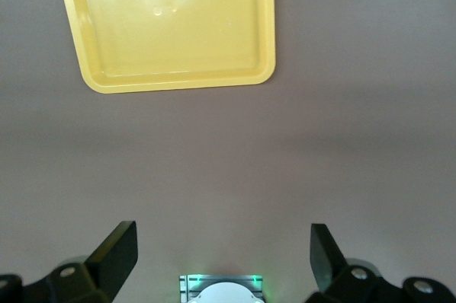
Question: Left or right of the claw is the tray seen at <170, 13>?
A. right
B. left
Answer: B

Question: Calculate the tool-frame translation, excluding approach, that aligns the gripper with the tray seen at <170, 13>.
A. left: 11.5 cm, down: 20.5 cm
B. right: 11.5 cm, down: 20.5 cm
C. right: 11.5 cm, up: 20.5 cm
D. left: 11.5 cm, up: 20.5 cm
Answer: D

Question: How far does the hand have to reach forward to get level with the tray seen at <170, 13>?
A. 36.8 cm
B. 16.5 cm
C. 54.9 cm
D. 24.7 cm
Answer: A

